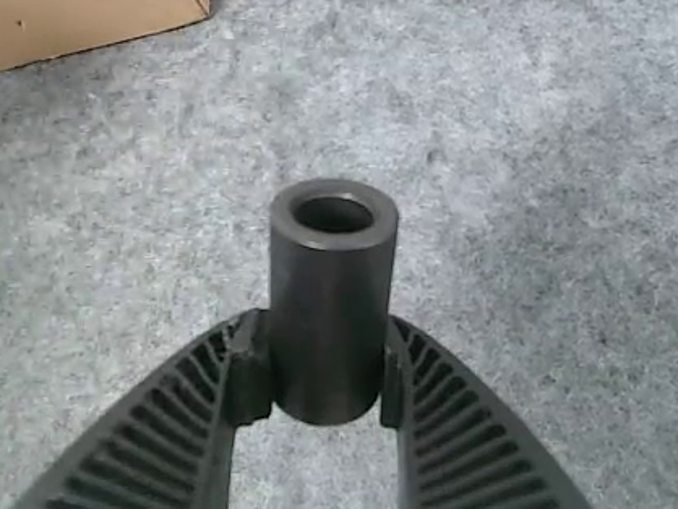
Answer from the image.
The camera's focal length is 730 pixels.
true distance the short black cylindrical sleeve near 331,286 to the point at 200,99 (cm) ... 18
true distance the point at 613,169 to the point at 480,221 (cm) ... 5
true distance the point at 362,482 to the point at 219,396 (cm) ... 12
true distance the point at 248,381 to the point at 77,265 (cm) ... 16
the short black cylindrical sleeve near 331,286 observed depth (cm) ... 11
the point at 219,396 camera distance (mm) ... 109
